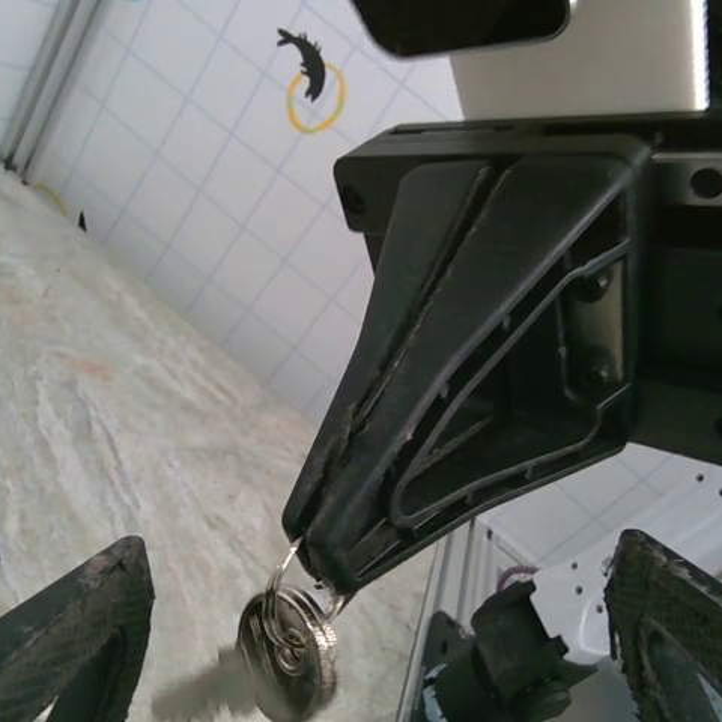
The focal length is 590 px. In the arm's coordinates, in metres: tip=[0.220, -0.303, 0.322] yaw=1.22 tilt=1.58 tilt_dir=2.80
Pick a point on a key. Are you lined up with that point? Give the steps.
Key: at (292, 656)
Spot straight below the gripper: (379, 566)
Error right in the image ≈ -0.007 m
Error up in the image ≈ -0.012 m
Image right, in the arm's axes = (cos(yaw), sin(yaw)) = (cos(1.22), sin(1.22)) = (0.344, 0.939)
Image up, in the arm's axes = (-sin(yaw), cos(yaw)) = (-0.939, 0.344)
Move = error right × image right + error up × image up = -0.007 × (0.344, 0.939) + (-0.012) × (-0.939, 0.344) = (0.009, -0.011) m
New position = tip + move = (0.220, -0.303) + (0.009, -0.011) = (0.229, -0.314) m
Length of the move = √(0.009² + (-0.011)²) = 0.014 m
Lined up (within 0.02 m)? 0.014 < 0.02, so yes
